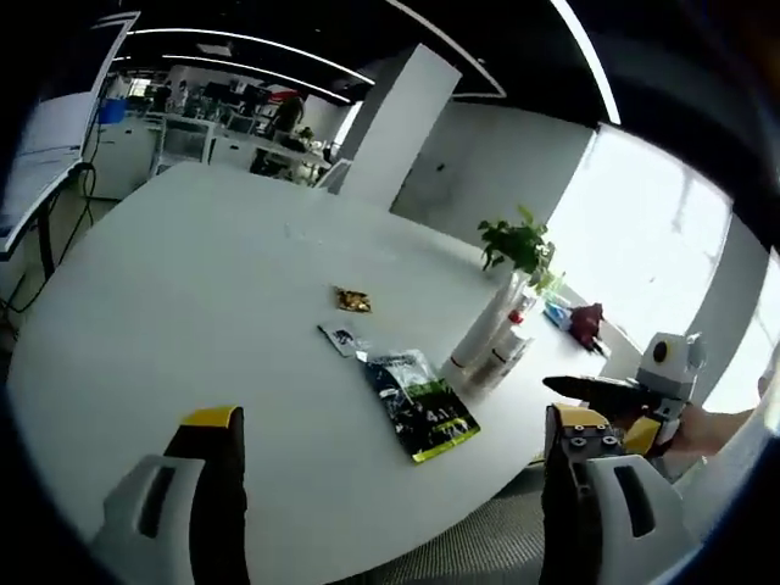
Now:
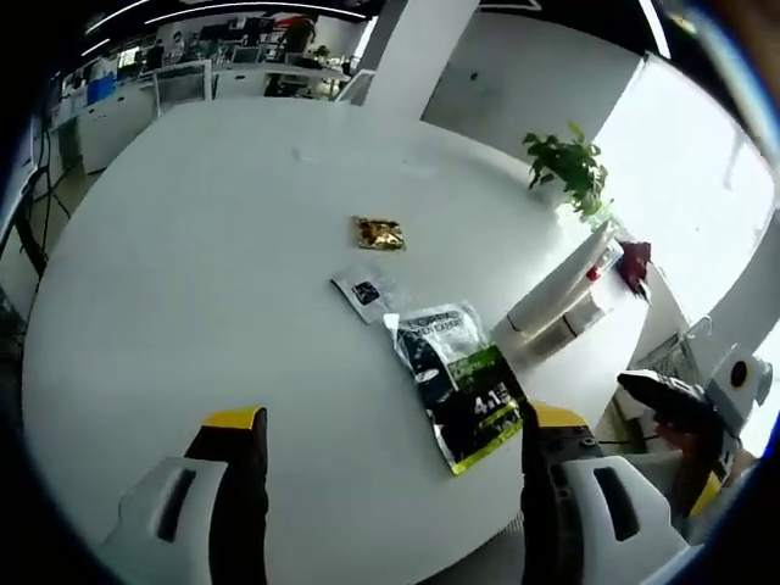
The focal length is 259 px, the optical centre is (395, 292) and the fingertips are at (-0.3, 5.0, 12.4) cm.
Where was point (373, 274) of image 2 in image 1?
[349, 326]
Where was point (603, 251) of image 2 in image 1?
[522, 298]
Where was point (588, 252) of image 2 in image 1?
[504, 296]
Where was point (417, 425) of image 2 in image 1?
[382, 426]
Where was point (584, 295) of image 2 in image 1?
[508, 332]
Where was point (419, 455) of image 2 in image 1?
[384, 449]
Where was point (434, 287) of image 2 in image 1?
[394, 338]
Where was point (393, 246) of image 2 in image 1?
[362, 310]
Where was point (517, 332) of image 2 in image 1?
[460, 368]
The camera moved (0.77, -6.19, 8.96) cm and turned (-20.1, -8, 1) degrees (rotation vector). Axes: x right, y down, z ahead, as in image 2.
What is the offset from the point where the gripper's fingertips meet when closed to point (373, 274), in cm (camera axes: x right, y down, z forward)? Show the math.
Same point in image 1: (349, 326)
Lens distortion: small
Without the rotation = (349, 326) rotated by (20.1, 8, -1) degrees = (385, 235)
Parallax in y = 235 − 274 = -39 px
Pixels from centre = 235 − 292 = -57 px
Depth = (focal length × move down − pixels from centre × move ahead) ÷ parallax = (259 × (-6.19) − (-57) × 8.96) ÷ (-39) = (-1603.21 − (-510.72)) ÷ (-39) = -1092.49 ÷ (-39) = 28.0 cm
Right of the camera = (x − centre x) × depth ÷ focal length = (373 − 395) × 28.0 ÷ 259 = -2.4 cm
Down from the camera = (y − centre y) × depth ÷ focal length = (274 − 292) × 28.0 ÷ 259 = -1.9 cm
Offset = (right, down, depth) − fingertips = (-2.4, -1.9, 28.0) − (-0.3, 5.0, 12.4) = (-2.1, -6.9, 15.6) cm
Is that point where the fingertips would close? no
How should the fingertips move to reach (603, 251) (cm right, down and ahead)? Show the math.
Same point in image 1: (522, 298)
Lens distortion: too large to triangulate
Depth ≈ 20.2 cm
Right of the camera ≈ 21.8 cm
Down from the camera ≈ -4.2 cm
Offset = (right, down, depth) − fingertips = (21.8, -4.2, 20.2) − (-0.3, 5.0, 12.4) = (22.1, -9.2, 7.8) cm
Is that point where the fingertips would close? no
